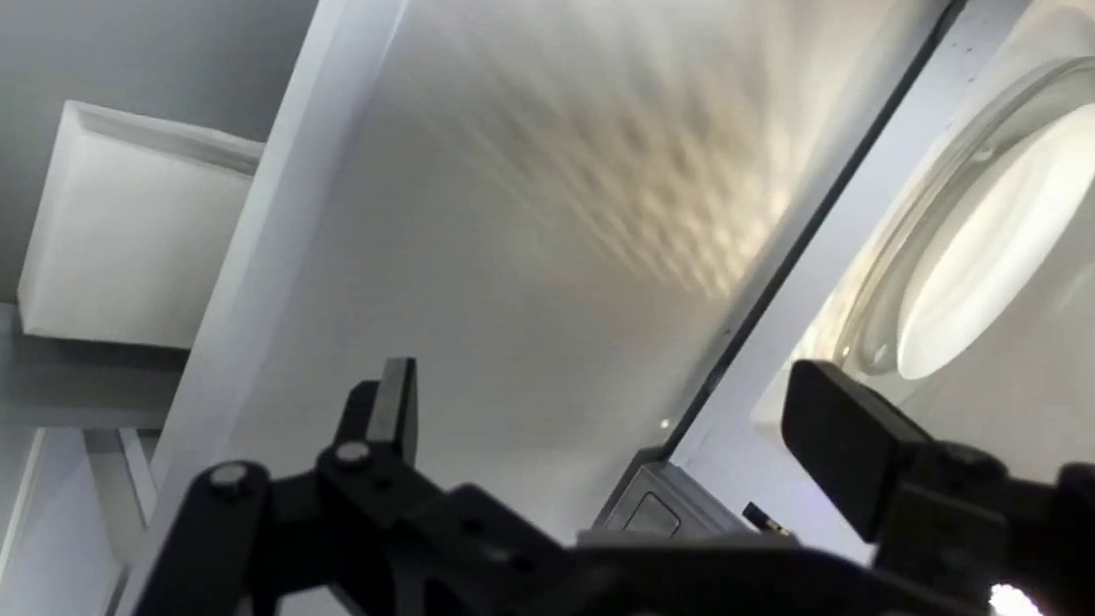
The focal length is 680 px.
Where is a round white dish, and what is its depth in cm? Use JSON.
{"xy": [998, 240], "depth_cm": 46.2}
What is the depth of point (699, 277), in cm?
37.7
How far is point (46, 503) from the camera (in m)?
0.445
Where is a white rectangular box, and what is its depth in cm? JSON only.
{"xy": [127, 229], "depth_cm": 34.6}
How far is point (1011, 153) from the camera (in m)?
0.373
